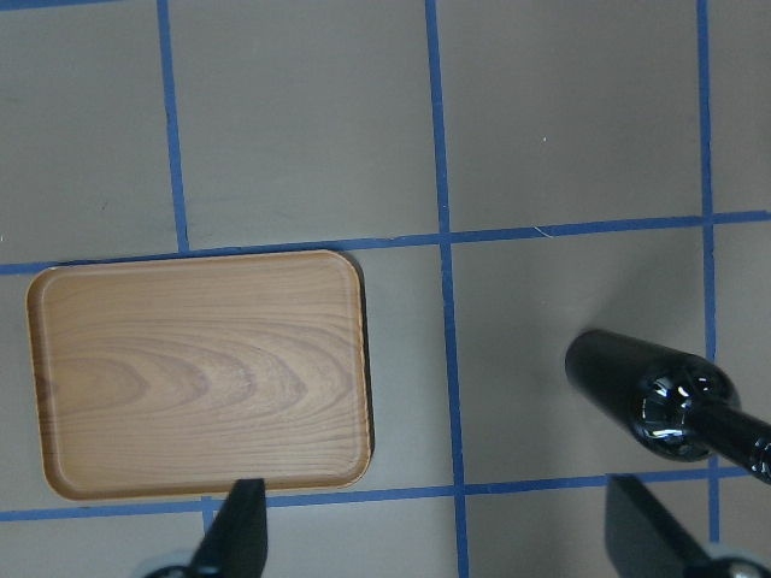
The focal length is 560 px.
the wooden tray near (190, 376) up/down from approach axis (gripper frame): 0.065 meters down
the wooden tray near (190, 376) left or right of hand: Left
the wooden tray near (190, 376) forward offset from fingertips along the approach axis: 0.362 meters
